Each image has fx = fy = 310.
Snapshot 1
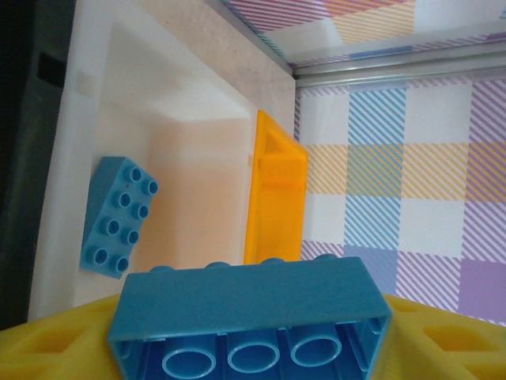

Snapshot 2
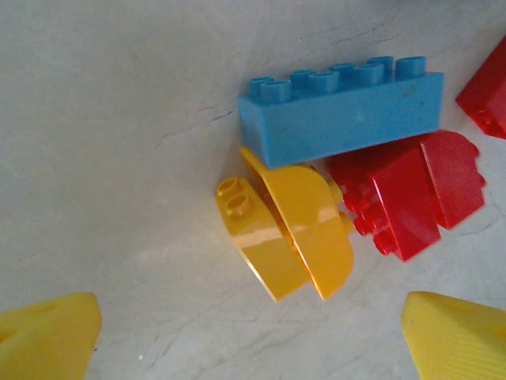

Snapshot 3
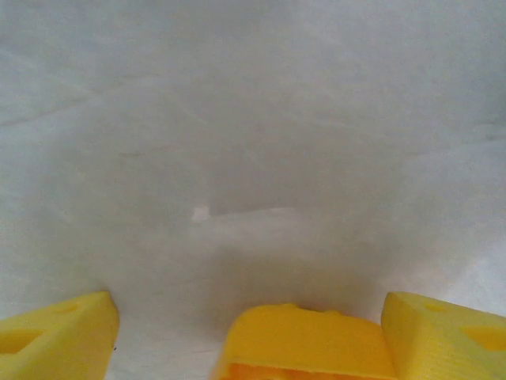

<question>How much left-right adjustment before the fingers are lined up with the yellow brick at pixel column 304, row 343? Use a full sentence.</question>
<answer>With respect to the gripper tips, the lateral displacement of the yellow brick at pixel column 304, row 343 is 1.5 cm to the right.</answer>
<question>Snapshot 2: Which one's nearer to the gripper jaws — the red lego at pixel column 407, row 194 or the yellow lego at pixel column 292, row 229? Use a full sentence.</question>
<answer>Measured against the red lego at pixel column 407, row 194 and the yellow lego at pixel column 292, row 229, the gripper tips sit closer to the yellow lego.</answer>
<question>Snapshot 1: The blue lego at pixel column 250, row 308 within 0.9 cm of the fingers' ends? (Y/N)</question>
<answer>N.</answer>
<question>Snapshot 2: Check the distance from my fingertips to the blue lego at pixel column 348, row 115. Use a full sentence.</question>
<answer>Measured at the fingertips, my distance to the blue lego at pixel column 348, row 115 is 6.6 cm.</answer>
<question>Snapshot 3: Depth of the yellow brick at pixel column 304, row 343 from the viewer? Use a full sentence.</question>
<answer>The photo places the yellow brick at pixel column 304, row 343 at a depth of 8.5 cm.</answer>
